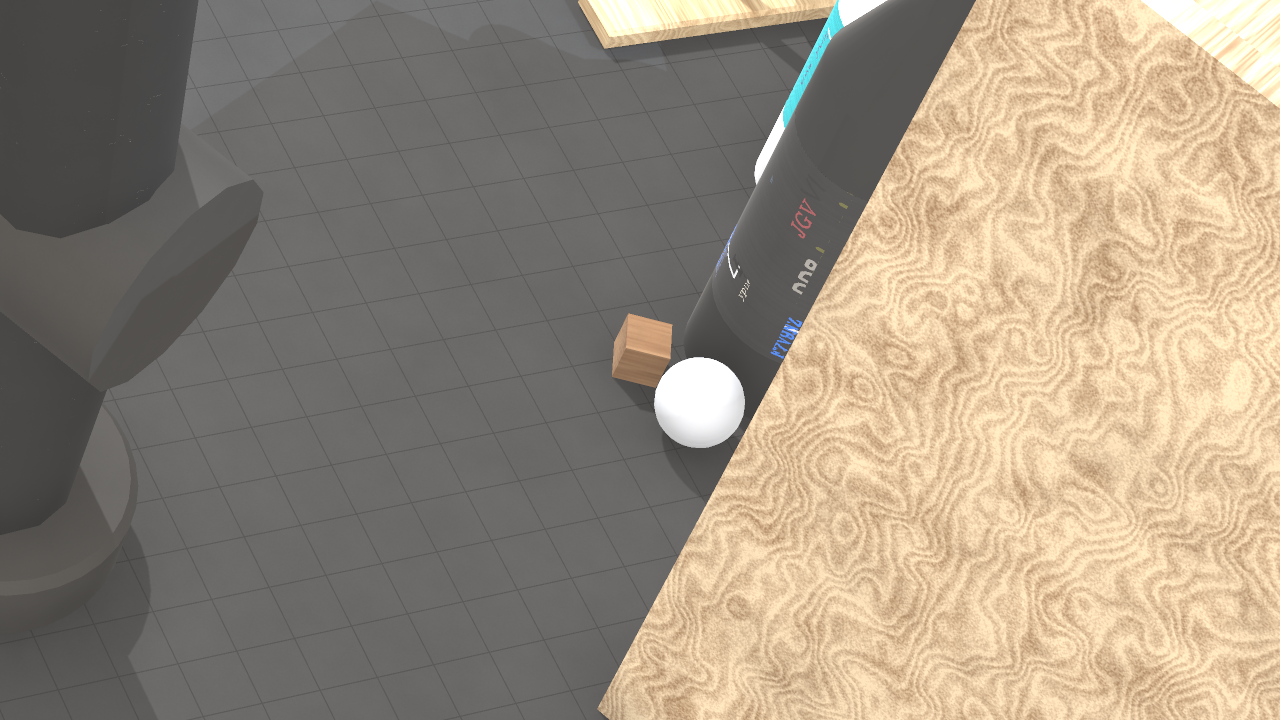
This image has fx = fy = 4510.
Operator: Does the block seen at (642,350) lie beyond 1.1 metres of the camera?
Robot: yes
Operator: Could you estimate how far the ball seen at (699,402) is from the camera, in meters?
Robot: ~1.96 metres
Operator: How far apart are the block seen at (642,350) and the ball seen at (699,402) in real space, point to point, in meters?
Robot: ~0.04 metres
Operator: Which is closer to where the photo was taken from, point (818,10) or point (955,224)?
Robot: point (955,224)
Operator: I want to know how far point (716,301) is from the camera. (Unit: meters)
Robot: ~1.99 metres
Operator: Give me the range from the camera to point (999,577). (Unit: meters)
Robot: ~1.70 metres
